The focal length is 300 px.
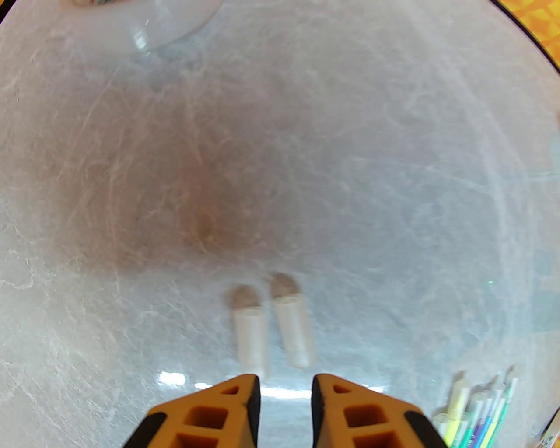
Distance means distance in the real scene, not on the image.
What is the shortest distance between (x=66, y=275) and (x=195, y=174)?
89mm

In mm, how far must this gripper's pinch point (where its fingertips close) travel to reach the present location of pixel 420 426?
55

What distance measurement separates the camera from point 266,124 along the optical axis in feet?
0.45

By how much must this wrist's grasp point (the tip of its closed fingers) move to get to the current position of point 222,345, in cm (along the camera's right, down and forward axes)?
(-2.4, 1.0, 4.9)

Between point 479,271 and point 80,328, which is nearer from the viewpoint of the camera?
point 80,328

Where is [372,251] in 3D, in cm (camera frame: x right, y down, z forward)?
(5.0, 0.9, 15.3)

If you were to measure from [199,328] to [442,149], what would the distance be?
6.91 inches

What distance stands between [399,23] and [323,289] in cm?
18.6

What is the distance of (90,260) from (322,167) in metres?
0.13

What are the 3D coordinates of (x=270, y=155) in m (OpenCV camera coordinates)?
(-0.004, -0.039, 0.139)

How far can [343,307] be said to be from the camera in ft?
0.50

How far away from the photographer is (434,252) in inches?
6.33

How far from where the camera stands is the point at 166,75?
0.413 feet

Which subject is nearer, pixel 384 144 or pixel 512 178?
pixel 384 144

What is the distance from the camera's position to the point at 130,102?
0.12 meters

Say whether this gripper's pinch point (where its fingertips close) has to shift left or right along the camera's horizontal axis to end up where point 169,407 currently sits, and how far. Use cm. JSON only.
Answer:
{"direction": "left", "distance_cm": 2.4}

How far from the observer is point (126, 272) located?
0.13 metres

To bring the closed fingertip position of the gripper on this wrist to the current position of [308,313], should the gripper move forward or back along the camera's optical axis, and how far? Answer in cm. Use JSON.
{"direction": "forward", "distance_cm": 5.6}

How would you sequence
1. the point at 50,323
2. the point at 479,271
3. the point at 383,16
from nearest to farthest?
the point at 50,323 < the point at 383,16 < the point at 479,271

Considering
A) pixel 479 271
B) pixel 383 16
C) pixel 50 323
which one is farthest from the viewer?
pixel 479 271

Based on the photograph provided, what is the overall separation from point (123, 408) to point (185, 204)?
0.419ft

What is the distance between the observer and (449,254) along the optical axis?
0.16m

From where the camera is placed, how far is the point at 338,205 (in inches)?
5.80

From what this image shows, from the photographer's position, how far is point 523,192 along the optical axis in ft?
0.59

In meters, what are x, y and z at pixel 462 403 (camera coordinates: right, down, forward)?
(0.146, 0.134, 0.168)

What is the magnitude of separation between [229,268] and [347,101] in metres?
0.11

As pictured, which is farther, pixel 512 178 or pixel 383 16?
pixel 512 178
